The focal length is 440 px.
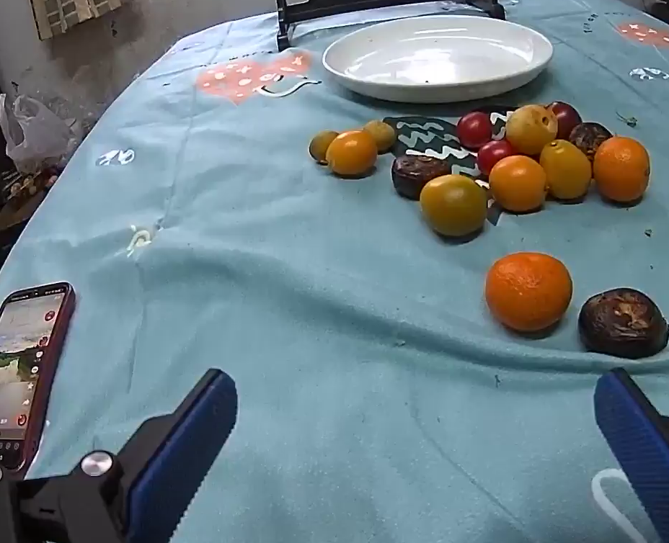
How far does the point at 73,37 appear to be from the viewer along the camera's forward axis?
3.766ft

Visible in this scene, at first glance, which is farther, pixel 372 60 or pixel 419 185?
pixel 372 60

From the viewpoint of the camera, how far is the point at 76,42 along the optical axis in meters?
1.16

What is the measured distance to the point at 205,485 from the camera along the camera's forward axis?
179 millimetres

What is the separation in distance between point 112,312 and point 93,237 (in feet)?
0.34

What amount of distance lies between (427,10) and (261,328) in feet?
2.19

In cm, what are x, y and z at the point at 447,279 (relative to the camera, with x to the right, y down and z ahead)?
(6.4, 0.4, 24.5)

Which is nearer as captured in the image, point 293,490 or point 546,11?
point 293,490

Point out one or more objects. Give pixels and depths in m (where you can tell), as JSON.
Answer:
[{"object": "lone orange", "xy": [528, 291], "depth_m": 0.194}, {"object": "phone", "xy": [16, 376]}, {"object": "empty white plate", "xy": [440, 59], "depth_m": 0.462}, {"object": "dark brown fruit", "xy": [623, 323], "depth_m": 0.171}]

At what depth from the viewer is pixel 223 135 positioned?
16.52 inches

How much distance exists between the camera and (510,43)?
46.0 cm

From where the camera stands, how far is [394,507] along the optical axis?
0.508ft

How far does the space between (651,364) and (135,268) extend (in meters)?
0.32

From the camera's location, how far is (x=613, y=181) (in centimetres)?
24.5

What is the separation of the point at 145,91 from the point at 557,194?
1.792 ft

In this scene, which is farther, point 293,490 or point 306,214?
point 306,214

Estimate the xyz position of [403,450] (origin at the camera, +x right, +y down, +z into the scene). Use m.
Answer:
(0.027, 0.076, 0.174)

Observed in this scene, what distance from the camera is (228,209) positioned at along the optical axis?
1.103 feet
